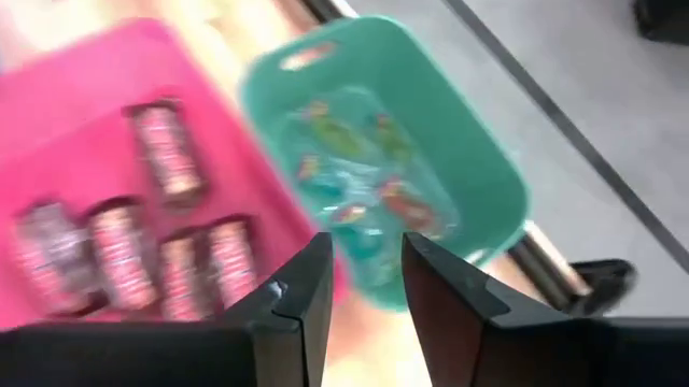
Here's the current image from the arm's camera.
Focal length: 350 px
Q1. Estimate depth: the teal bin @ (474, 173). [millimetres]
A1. Looking through the camera, the teal bin @ (474, 173) is about 281 mm away.

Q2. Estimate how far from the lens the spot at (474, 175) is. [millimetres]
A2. The z-distance from the camera to the spot at (474, 175) is 282 mm.

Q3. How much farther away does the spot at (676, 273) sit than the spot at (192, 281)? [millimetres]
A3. How much farther the spot at (676, 273) is than the spot at (192, 281) from the camera: 1112 mm.

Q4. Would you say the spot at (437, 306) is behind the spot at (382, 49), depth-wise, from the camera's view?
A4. no

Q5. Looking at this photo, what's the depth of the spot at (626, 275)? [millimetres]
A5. The photo places the spot at (626, 275) at a depth of 283 mm.

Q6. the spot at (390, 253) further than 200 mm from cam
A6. yes

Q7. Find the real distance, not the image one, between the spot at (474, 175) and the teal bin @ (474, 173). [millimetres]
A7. Measured point to point, the spot at (474, 175) and the teal bin @ (474, 173) are 2 mm apart.

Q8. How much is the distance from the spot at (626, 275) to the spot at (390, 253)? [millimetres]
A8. Between the spot at (626, 275) and the spot at (390, 253), the distance is 193 mm.

